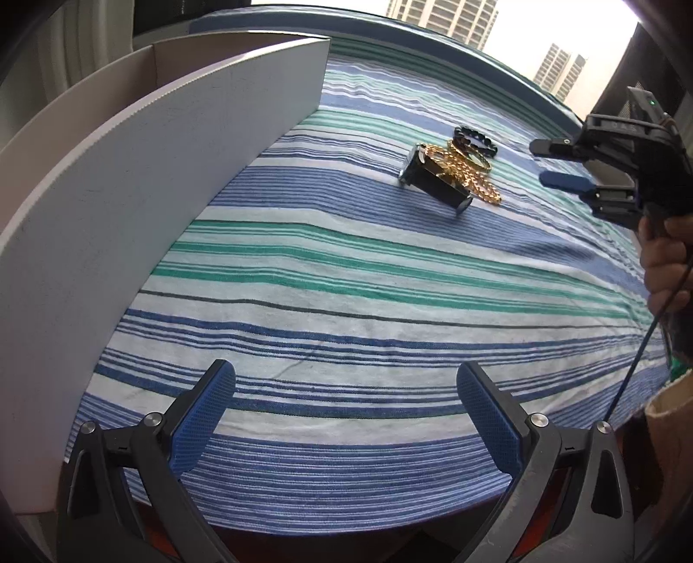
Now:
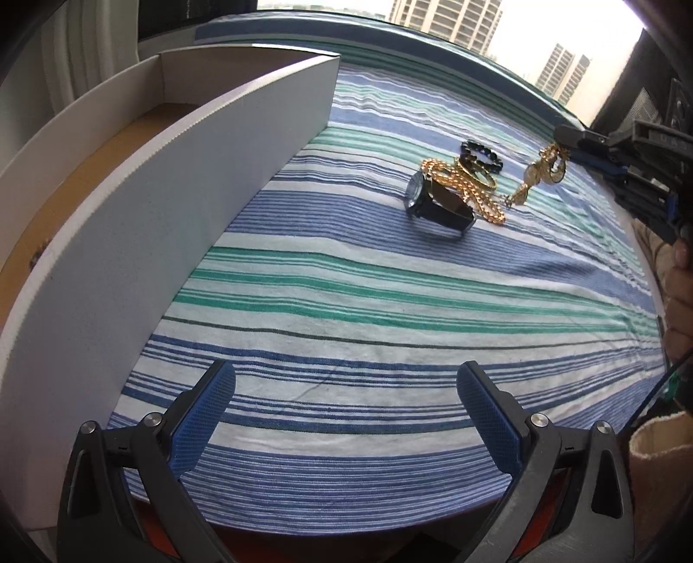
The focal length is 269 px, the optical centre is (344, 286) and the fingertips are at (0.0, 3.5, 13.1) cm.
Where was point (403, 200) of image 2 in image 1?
[395, 177]
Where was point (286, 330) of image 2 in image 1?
[267, 301]
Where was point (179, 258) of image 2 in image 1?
[158, 232]
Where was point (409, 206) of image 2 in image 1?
[401, 182]
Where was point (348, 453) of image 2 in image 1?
[335, 440]
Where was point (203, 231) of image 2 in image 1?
[185, 202]
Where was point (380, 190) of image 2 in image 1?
[370, 167]
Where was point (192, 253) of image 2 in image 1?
[173, 228]
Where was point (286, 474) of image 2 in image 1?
[264, 464]
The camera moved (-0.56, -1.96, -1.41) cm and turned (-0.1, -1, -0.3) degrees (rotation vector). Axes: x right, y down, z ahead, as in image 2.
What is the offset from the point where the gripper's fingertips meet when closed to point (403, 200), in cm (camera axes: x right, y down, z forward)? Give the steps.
Match in image 1: (395, 177)
Lens distortion: too large to triangulate
Estimated depth ≈ 25.1 cm
Right of the camera ≈ 5.8 cm
Down from the camera ≈ -8.5 cm
Offset = (right, down, depth) - fingertips = (5.8, -8.5, 25.1) - (0.0, 3.5, 13.1) = (5.8, -12.0, 12.0) cm
If I closed now, would that point be between the fingertips? no
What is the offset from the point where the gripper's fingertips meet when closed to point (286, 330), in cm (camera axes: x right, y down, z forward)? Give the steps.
Match in image 1: (267, 301)
Lens distortion: small
With the camera's turn undone = (267, 301) rotated by (0.1, 1, 0.3) degrees = (272, 300)
Parallax in y = 300 - 330 = -30 px
Pixels from centre = 300 - 286 = 14 px
Depth = (focal length * move down - pixels from centre * move ahead) / parallax = (269 * (-1.96) - 14 * (-1.41)) / (-30) = (-527.24 - (-19.74)) / (-30) = -507.5 / (-30) = 16.9 cm
Right of the camera = (x - centre x) * depth / focal length = (286 - 344) * 16.9 / 269 = -3.6 cm
Down from the camera = (y - centre y) * depth / focal length = (330 - 286) * 16.9 / 269 = 2.8 cm
Offset = (right, down, depth) - fingertips = (-3.6, 2.8, 16.9) - (0.0, 3.5, 13.1) = (-3.6, -0.7, 3.8) cm
If I closed now, would that point be between the fingertips? no
